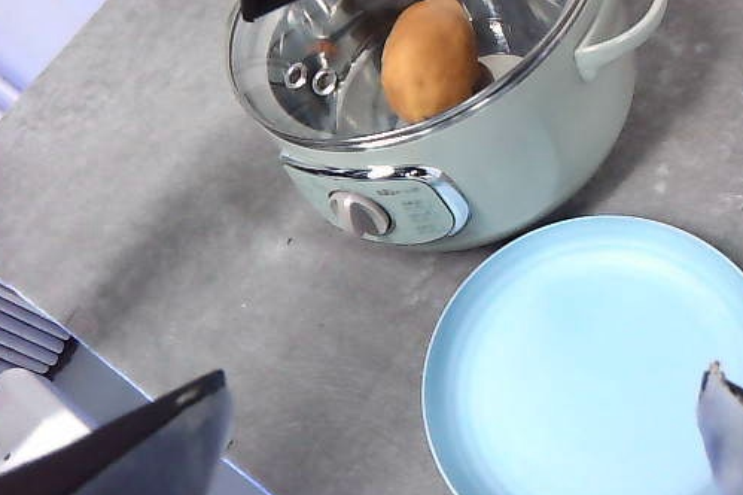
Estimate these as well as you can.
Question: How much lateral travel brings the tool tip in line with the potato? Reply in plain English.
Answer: About 0.9 inches to the left.

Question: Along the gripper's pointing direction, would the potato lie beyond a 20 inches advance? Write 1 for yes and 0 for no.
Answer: 0

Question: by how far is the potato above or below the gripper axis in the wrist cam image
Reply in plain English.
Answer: Just 1.5 inches up.

